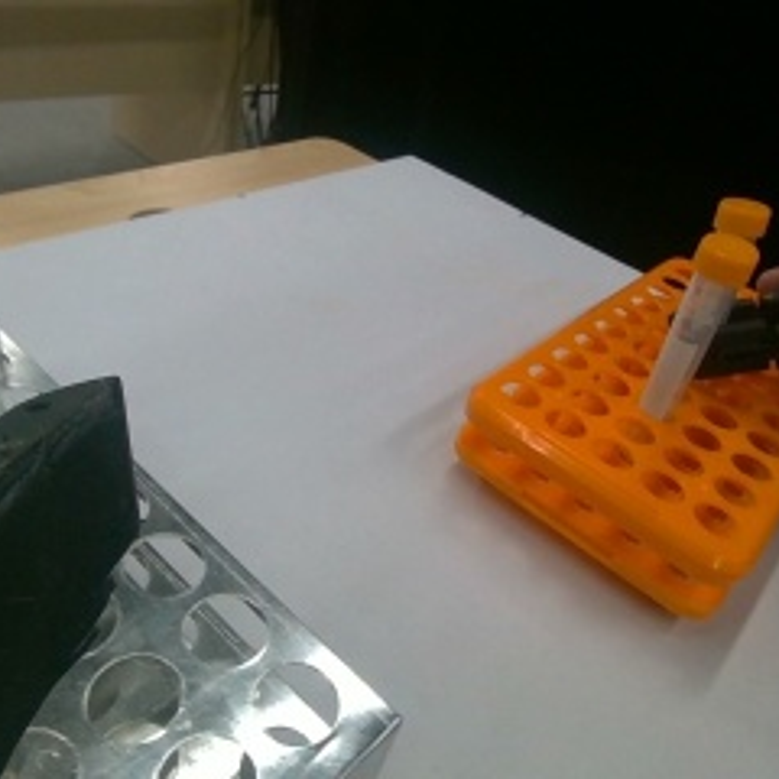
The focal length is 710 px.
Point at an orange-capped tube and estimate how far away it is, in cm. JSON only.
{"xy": [728, 254], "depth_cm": 25.2}
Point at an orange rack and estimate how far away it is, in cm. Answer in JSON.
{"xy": [667, 494], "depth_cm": 27.6}
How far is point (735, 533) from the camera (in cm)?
26.1
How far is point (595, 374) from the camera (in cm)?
32.6
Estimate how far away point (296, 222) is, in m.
0.489
